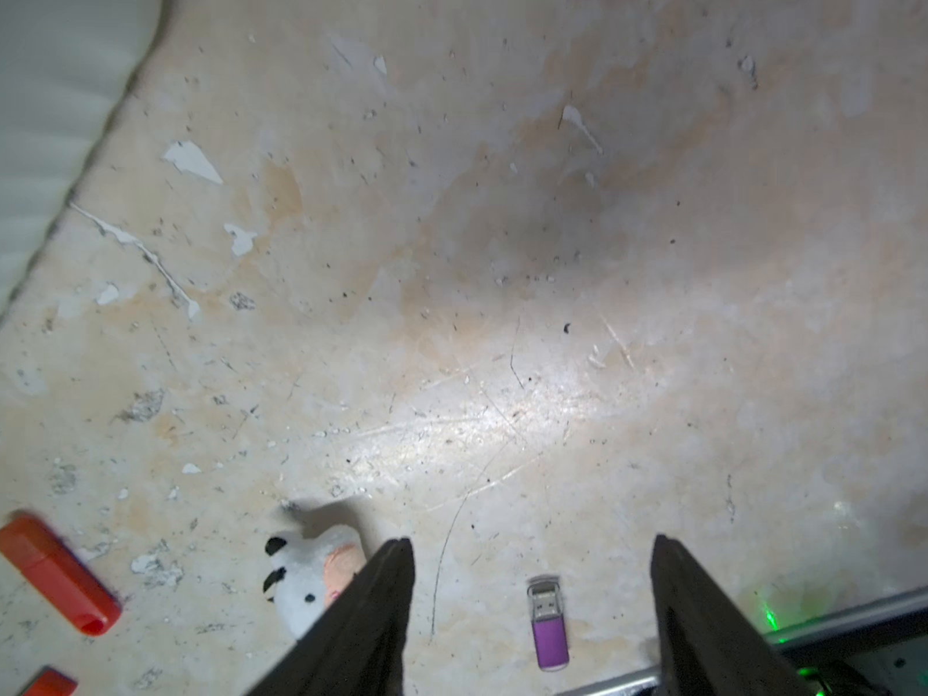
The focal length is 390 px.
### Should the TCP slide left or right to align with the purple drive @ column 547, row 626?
Easy: right.

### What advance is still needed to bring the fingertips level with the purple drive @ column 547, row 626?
Estimated 5.9 centimetres.

